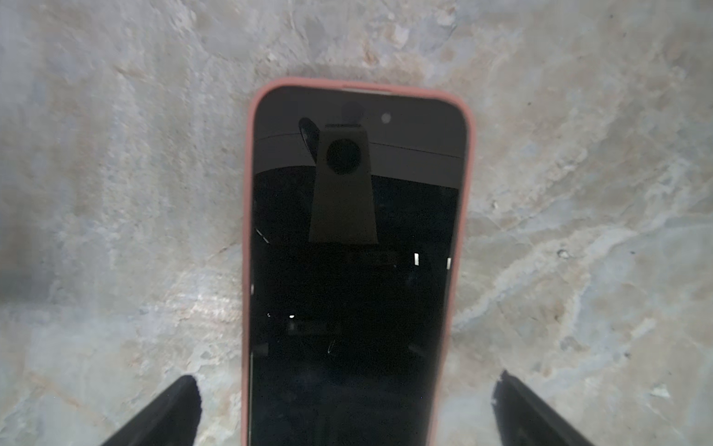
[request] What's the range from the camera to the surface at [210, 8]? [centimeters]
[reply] around 10.1 centimeters
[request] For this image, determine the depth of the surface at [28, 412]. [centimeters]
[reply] around 12.2 centimeters
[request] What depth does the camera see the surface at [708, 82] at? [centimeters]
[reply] around 11.4 centimeters
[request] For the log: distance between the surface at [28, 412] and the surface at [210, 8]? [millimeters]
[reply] around 163 millimeters
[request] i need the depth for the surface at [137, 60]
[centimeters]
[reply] around 10.2 centimeters
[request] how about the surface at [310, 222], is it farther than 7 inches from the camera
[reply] nope
